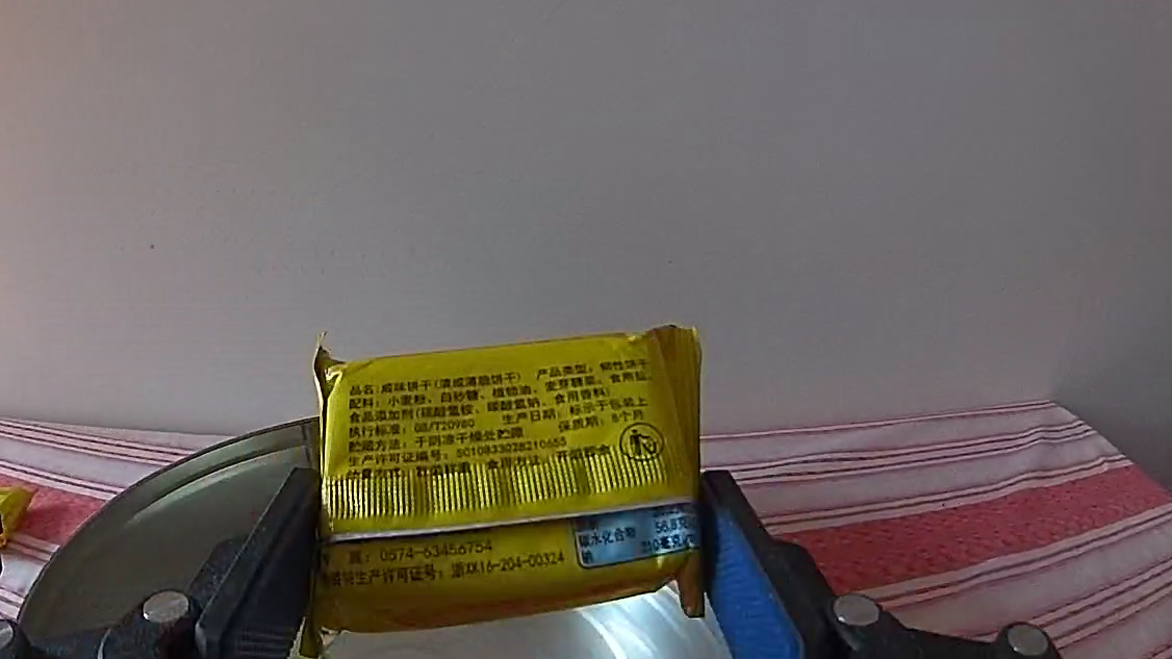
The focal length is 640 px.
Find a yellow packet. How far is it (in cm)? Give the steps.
Pixel: (526, 476)
Edges: (322, 488), (698, 469)
Span in pixels = √((698 − 322)² + (488 − 469)²) = 376 px
Physical span ≈ 6.4 cm
Distance = focal length × physical span / span in pixels = 640 × 6.4 / 376 = 10.9 cm
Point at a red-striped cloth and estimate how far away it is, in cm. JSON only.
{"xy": [970, 523], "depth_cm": 27.8}
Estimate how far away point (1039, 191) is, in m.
0.344
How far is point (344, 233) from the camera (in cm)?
38.1
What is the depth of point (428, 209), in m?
0.374
